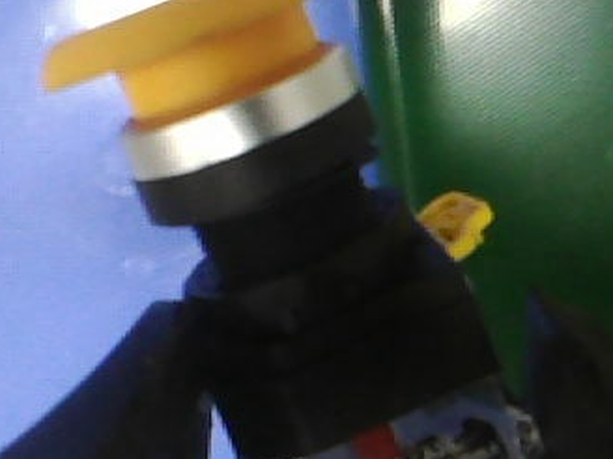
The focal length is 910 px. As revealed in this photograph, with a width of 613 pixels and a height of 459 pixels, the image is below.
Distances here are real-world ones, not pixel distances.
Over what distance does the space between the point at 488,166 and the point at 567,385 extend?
79 mm

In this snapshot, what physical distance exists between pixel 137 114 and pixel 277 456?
44 millimetres

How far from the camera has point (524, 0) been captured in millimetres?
172

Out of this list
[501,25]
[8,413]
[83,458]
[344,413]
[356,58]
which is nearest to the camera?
[83,458]

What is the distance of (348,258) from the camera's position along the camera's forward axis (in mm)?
108

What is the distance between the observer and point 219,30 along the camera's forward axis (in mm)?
103

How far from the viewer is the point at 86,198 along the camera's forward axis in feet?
0.844

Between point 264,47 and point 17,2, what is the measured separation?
0.159m

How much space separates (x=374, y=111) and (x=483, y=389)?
9.2 centimetres

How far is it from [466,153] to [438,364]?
79 millimetres

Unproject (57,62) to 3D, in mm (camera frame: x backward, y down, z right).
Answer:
(-110, -20, -29)

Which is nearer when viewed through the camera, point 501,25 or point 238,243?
point 238,243

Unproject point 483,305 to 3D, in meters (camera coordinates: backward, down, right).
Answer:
(-0.190, 0.016, 0.037)

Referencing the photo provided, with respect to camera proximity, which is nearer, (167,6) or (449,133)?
(167,6)

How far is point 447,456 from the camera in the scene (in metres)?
0.111

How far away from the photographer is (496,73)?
0.578ft

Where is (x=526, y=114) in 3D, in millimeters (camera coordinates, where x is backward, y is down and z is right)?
(-178, -23, 43)

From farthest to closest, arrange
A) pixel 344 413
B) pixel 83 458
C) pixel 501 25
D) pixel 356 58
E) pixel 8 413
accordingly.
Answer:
pixel 8 413 → pixel 356 58 → pixel 501 25 → pixel 344 413 → pixel 83 458

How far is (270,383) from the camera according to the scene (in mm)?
111

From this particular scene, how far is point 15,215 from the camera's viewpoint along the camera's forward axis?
0.260m

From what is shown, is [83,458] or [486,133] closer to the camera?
[83,458]

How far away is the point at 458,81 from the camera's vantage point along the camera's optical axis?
6.97 inches
